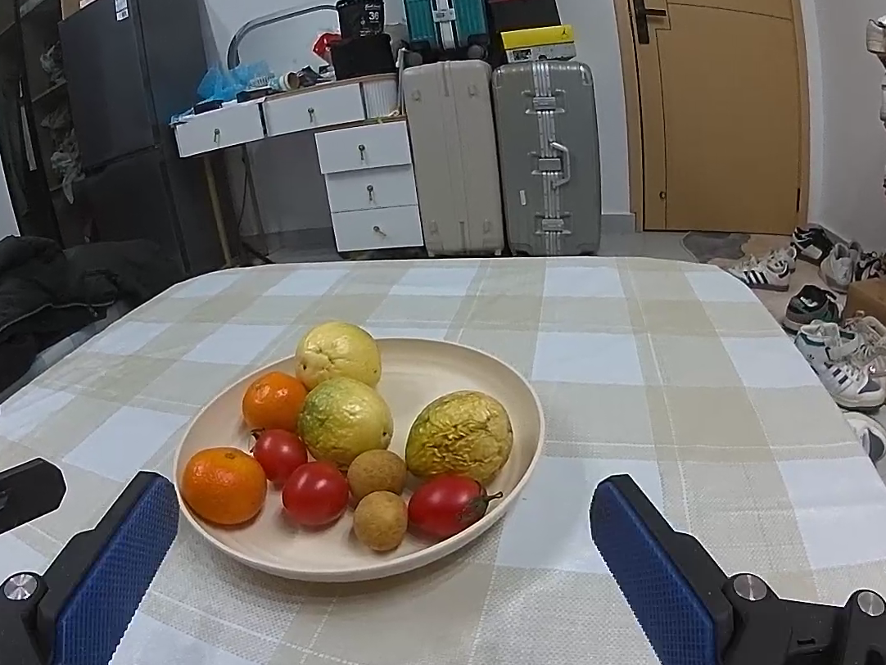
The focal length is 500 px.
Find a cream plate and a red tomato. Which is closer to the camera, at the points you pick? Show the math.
Cream plate: at (422, 371), depth ≈ 33.1 cm
Red tomato: at (318, 493), depth ≈ 21.5 cm
Comparison: 21.5 < 33.1
Answer: red tomato
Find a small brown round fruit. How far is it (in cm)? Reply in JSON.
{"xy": [381, 516], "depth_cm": 20.1}
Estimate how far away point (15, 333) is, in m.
0.66
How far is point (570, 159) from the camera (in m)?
1.51
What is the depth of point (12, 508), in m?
0.12
